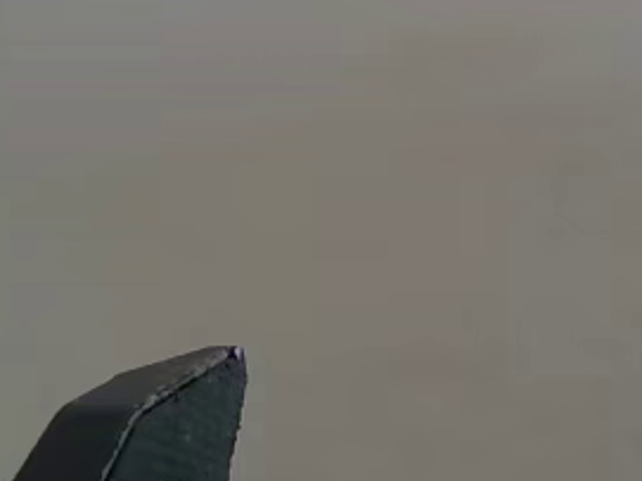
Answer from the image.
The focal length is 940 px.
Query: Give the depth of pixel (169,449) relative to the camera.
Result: 8.2 centimetres.
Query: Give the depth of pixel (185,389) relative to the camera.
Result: 8.7 centimetres.
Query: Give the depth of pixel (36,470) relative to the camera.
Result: 7.2 centimetres.
